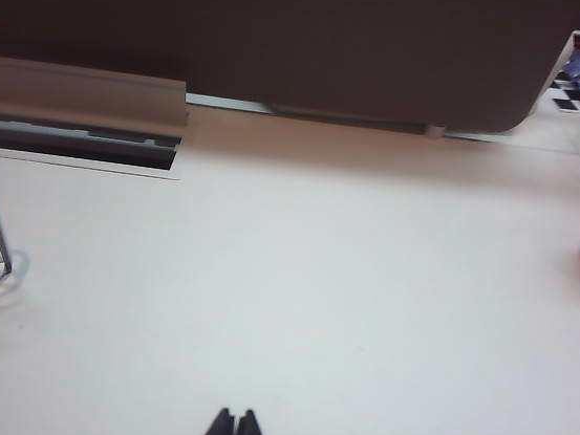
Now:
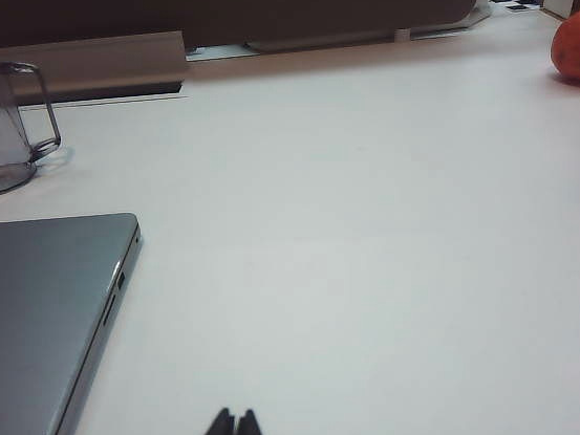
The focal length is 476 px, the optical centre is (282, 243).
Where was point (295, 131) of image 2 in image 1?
[294, 290]
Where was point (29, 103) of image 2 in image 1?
out of view
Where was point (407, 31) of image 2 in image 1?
[441, 129]
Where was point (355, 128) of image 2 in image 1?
[362, 303]
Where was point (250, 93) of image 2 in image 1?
[252, 194]
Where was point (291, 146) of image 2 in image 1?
[286, 320]
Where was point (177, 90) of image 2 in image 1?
[170, 163]
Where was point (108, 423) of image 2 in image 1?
out of view
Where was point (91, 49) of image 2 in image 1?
[75, 79]
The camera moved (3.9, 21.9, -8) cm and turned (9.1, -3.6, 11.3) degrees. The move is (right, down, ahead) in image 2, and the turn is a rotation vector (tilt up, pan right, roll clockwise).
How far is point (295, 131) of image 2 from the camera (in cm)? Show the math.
In image 1: (294, 290)
Lens distortion: small
With the camera's turn undone = (294, 290) rotated by (-9.1, 3.6, -11.3) degrees = (342, 362)
Parallax in y = 362 - 131 = 231 px
Pixels from centre = 362 - 243 = 119 px
Depth = (focal length * move down - pixels from centre * move ahead) / parallax = (476 * 21.9 - 119 * (-8)) / 231 = (10424.4 - (-952)) / 231 = 11376.4 / 231 = 49.2 cm
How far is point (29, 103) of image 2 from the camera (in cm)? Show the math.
In image 1: out of view, so can't triangulate
Depth by eye ≈ 64.2 cm
